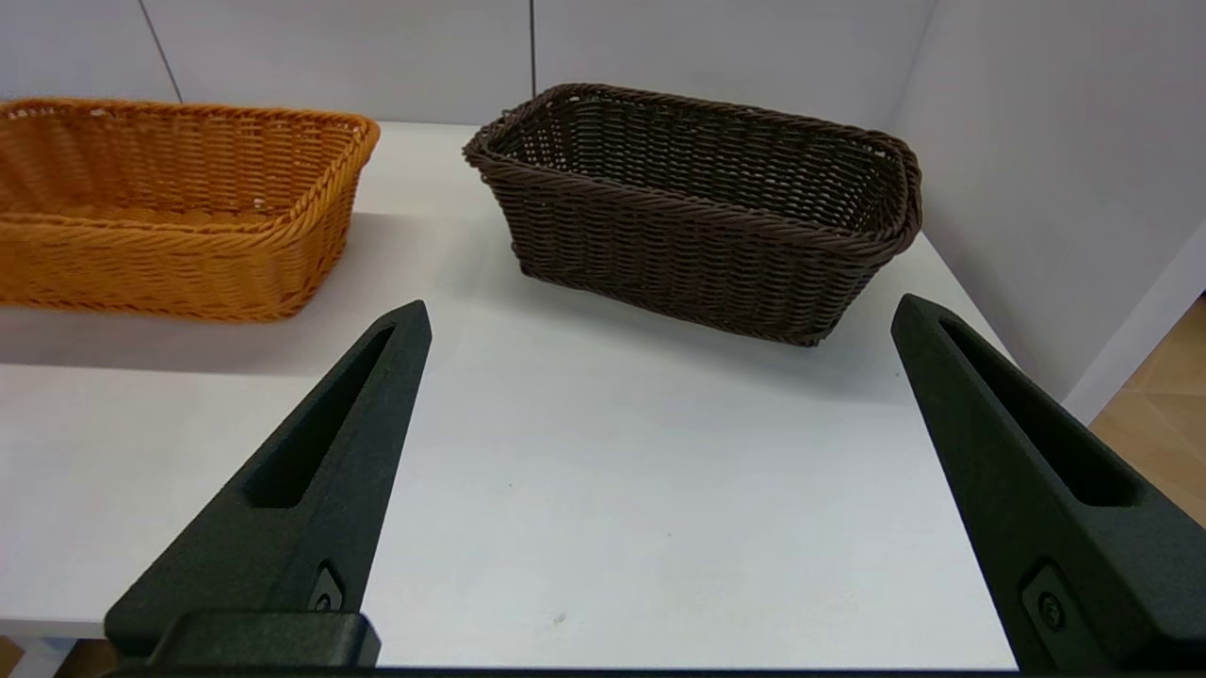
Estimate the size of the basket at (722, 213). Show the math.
Actual size ~ 25.7 cm
Edges: (476, 168), (903, 250)
Size in the image = sqrt((903 - 476)**2 + (250 - 168)**2) = 435 px
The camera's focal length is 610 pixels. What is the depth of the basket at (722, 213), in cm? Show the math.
Distance = focal length * actual size / size in the image = 610 * 25.7 / 435 = 36.0 cm
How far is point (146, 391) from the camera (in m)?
0.358
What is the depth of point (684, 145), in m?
0.511
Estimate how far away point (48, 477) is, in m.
0.308
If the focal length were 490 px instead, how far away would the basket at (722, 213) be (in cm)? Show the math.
Distance = focal length * actual size / size in the image = 490 * 25.7 / 435 = 28.9 cm
